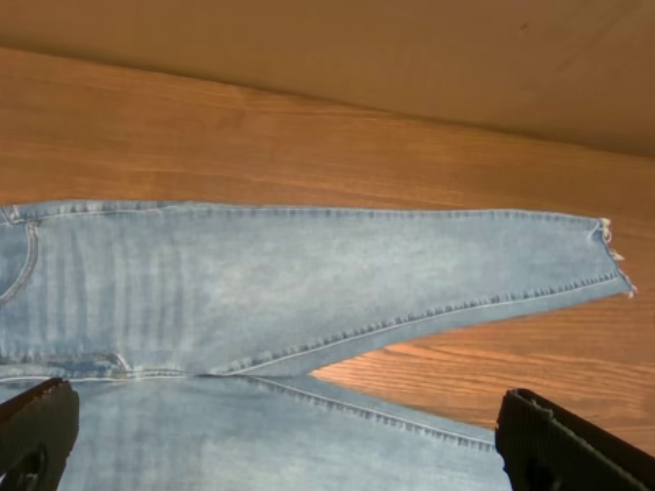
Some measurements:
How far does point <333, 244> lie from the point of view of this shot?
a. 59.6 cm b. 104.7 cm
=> a
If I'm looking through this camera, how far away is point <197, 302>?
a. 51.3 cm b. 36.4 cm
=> a
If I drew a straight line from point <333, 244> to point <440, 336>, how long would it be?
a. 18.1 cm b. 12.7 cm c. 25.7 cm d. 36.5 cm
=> a
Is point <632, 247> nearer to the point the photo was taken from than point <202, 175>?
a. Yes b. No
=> b
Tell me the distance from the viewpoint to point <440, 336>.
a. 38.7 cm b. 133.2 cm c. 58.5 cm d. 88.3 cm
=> c
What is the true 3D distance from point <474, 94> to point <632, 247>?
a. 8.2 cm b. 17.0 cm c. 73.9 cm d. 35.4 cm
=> d
